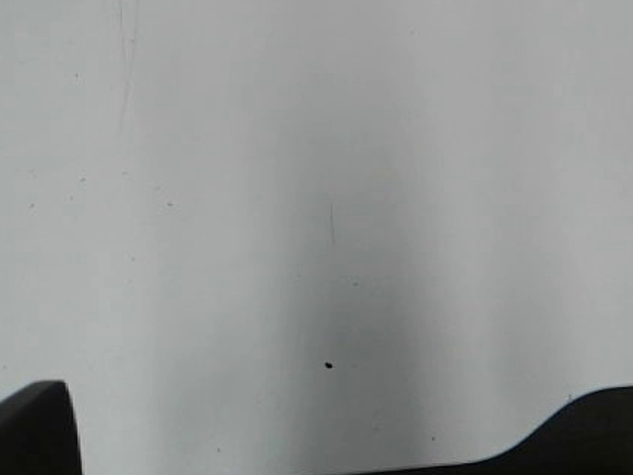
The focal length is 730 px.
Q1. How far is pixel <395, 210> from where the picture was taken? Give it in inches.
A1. around 12.0 in

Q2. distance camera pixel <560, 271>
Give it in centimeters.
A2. around 30.5 cm

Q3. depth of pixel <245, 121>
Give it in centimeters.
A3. around 30.4 cm

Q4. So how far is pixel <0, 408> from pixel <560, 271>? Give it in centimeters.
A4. around 24.5 cm

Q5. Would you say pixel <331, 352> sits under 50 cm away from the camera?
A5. yep

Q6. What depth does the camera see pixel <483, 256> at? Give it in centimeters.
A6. around 30.4 cm

